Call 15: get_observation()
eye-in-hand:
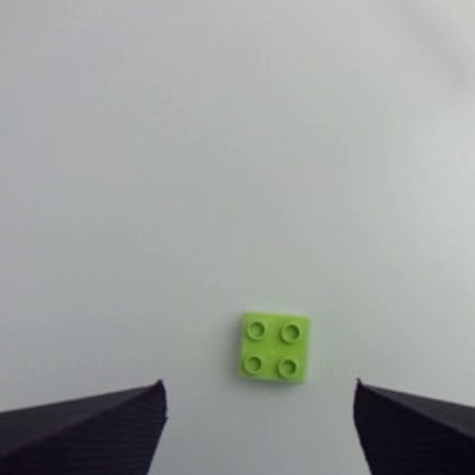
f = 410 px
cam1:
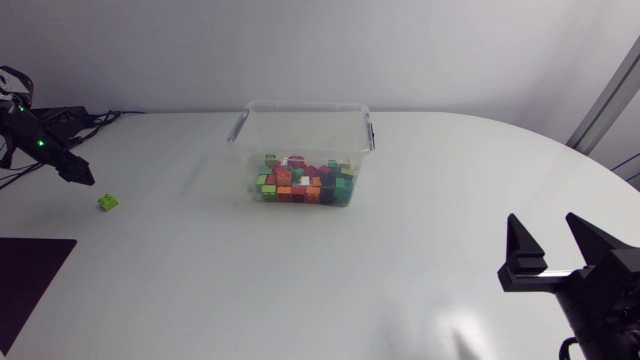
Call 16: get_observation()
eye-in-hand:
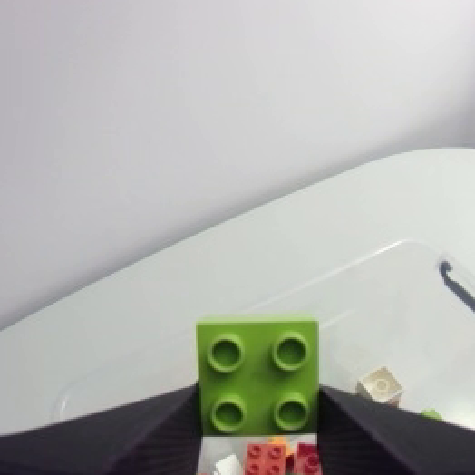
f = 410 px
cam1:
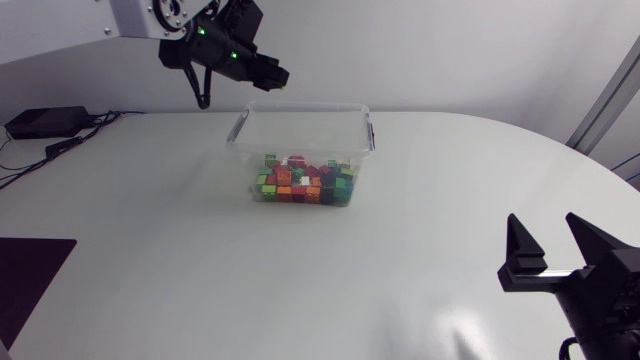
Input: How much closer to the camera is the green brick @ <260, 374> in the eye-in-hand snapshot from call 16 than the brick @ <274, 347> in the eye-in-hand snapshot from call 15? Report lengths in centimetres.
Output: 9.8 cm
